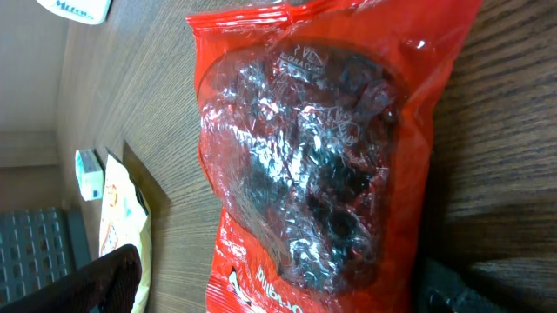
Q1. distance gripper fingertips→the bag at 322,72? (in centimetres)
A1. 6.2

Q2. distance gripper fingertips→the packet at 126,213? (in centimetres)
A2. 24.7

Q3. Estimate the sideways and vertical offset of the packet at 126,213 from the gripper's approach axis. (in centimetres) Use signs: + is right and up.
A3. (-15.4, -10.2)

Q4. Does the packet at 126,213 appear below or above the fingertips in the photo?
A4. above

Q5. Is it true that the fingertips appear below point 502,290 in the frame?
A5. no

